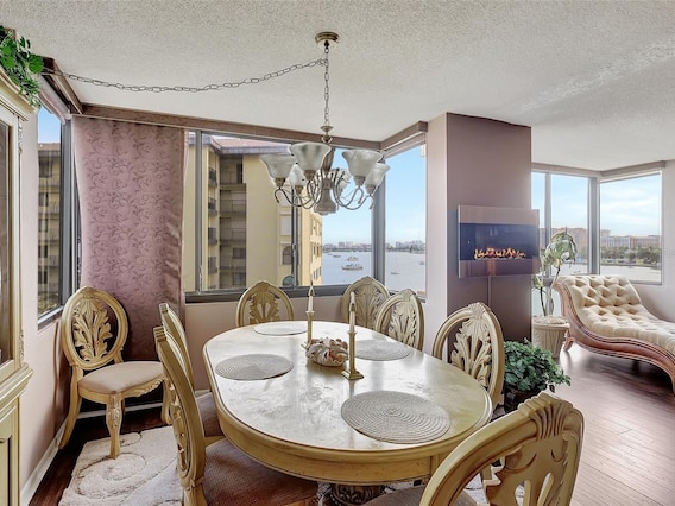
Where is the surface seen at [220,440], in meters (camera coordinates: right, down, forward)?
(-0.56, 0.89, 1.78)

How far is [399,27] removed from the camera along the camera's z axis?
6.42 feet

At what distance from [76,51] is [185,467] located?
7.58 ft

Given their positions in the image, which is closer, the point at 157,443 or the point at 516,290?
the point at 157,443

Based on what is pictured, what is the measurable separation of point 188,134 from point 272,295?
160cm

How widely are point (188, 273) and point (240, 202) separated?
885 mm

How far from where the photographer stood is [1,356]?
1.29m

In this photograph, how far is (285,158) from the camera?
2.06 metres

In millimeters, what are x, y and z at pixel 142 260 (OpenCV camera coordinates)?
(-1620, 64, 3057)

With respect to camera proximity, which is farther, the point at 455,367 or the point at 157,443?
the point at 157,443

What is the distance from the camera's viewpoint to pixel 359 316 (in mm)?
3692

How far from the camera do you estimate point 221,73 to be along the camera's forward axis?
2449 millimetres

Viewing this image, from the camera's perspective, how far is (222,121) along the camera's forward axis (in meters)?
3.36

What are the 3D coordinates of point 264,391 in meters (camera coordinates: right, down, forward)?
(-0.30, 0.57, 1.55)

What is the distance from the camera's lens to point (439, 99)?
294cm

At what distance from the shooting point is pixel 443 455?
117cm

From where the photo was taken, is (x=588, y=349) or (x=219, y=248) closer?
(x=219, y=248)

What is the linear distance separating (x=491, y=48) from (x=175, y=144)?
2.48m

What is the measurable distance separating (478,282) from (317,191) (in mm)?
1932

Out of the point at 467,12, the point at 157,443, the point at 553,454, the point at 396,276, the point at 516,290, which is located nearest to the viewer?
the point at 553,454

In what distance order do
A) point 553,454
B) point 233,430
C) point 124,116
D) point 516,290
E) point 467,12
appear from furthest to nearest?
point 516,290 > point 124,116 > point 467,12 > point 233,430 > point 553,454

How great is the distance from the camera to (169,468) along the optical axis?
87.3 inches

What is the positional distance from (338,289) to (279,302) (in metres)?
0.71
